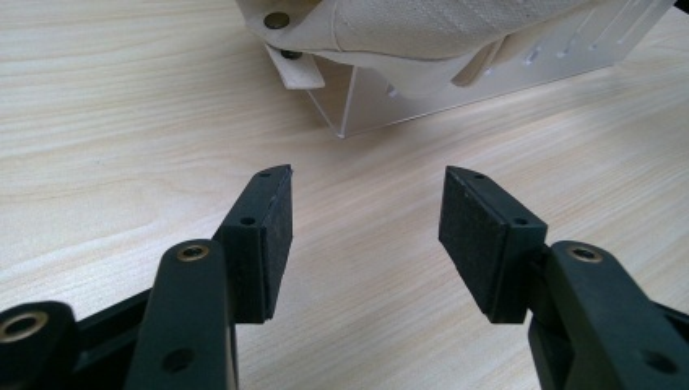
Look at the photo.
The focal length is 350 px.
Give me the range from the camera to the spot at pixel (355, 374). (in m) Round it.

0.14 m

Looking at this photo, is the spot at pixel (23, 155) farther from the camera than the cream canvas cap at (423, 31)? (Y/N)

Y

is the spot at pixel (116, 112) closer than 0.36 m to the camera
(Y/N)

Y

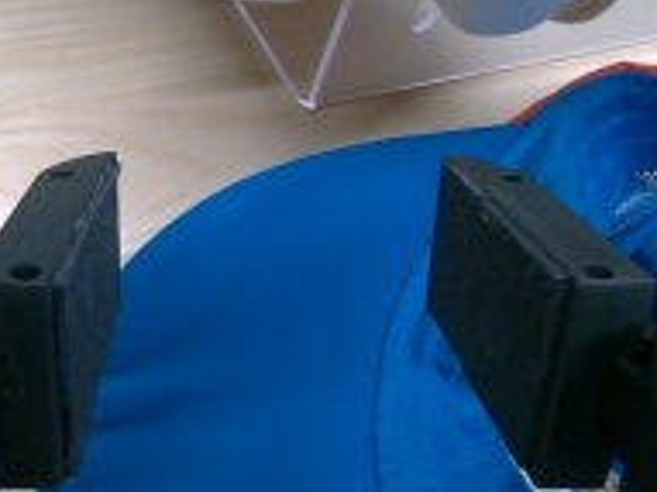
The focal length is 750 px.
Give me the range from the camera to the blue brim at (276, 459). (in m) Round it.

0.15 m

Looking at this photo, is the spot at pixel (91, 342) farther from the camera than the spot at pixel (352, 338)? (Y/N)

N

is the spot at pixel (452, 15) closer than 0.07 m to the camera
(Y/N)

N

